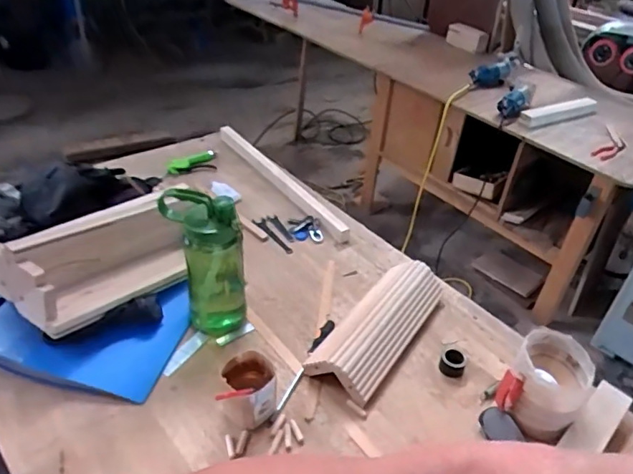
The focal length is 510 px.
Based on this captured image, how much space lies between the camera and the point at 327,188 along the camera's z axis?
2754mm

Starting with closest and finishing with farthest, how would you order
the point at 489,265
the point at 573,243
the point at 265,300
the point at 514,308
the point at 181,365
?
1. the point at 181,365
2. the point at 265,300
3. the point at 573,243
4. the point at 514,308
5. the point at 489,265

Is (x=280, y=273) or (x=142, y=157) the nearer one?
(x=280, y=273)

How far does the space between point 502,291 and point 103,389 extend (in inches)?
71.70

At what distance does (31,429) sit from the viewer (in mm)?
791

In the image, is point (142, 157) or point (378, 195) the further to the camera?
point (378, 195)

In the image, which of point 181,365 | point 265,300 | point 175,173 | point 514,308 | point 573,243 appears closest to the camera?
point 181,365

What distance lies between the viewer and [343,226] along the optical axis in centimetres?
119.8

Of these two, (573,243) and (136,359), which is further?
(573,243)

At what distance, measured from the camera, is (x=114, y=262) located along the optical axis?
93.6 cm

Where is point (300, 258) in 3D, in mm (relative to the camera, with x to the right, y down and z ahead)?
(-33, 48, 1140)

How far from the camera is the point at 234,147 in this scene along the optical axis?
1.343m

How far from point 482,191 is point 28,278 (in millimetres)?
1694

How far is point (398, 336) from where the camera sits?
0.941 meters

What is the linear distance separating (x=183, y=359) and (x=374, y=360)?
0.330 m

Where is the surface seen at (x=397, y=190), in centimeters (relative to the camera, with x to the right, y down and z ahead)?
(41.4, -23.5, 259.2)

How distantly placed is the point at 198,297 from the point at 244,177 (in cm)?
47.1

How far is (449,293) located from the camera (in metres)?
1.074

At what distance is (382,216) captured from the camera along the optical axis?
2591mm

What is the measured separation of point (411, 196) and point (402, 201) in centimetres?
5.3

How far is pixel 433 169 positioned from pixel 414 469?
2158mm

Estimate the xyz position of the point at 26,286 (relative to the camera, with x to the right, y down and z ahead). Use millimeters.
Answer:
(-428, 74, 799)

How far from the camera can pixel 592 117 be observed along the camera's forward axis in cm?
202.1
